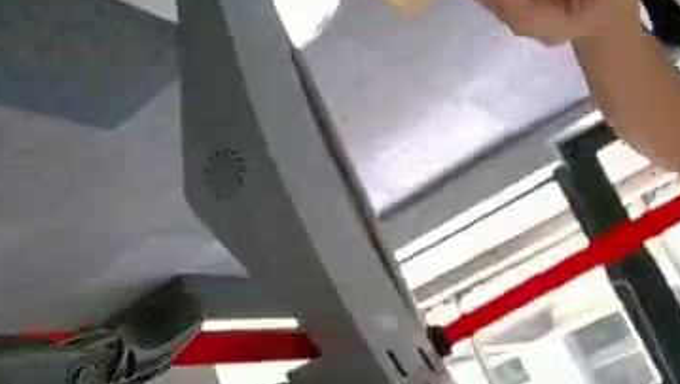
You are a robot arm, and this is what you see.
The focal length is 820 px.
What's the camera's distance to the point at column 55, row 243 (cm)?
258.9 cm.
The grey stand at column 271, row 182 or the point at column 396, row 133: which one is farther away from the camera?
The point at column 396, row 133.
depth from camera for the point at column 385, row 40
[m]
2.302 m.
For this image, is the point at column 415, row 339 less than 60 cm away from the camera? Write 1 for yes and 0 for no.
0
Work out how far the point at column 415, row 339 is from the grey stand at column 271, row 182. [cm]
35.5 cm.
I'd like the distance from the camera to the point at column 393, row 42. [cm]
233.1 cm.
